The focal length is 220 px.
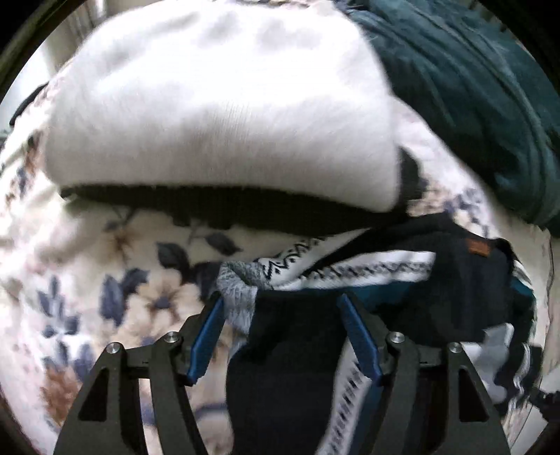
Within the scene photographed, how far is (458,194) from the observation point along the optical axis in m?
0.181

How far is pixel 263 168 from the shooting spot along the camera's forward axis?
10.2 cm

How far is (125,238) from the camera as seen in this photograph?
0.136 metres

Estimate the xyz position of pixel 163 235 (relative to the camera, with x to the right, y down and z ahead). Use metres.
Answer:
(-0.085, -0.001, 0.141)

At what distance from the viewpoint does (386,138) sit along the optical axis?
0.106 metres

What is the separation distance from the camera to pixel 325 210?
0.442 ft

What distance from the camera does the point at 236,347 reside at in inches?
4.72

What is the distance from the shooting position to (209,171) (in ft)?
0.341

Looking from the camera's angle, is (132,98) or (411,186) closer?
(132,98)

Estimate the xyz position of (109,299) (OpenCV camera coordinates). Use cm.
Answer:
(-13.1, 4.8, 12.2)

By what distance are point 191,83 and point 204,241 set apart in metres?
0.103

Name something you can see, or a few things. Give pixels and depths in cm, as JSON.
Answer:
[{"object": "sweater", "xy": [298, 368], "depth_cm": 11.4}]

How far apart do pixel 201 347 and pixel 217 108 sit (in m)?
0.109

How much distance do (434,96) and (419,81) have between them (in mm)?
31

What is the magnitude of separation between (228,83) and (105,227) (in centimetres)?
14.5

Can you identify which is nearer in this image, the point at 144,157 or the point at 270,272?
the point at 144,157

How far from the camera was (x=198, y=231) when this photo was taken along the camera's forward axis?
0.474ft

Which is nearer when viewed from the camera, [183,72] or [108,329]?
[183,72]
